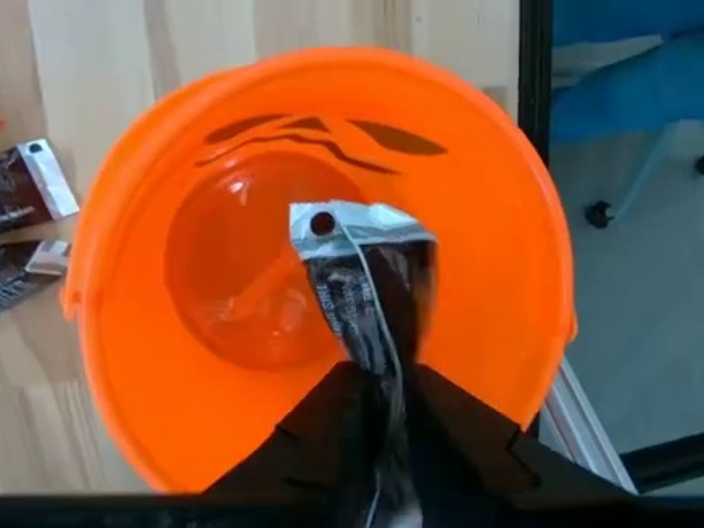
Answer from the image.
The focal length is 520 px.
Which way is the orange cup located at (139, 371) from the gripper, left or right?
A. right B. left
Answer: B. left
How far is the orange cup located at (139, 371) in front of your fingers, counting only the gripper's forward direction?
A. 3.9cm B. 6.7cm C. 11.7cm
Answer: A. 3.9cm
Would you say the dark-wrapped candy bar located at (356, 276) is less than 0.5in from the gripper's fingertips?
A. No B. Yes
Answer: A. No
